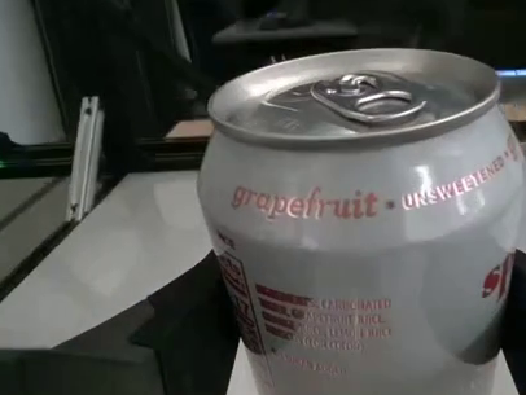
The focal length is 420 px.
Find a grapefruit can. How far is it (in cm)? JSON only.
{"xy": [360, 220], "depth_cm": 6.7}
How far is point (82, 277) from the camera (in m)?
0.378
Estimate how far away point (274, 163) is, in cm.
7.0
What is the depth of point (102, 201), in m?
0.495
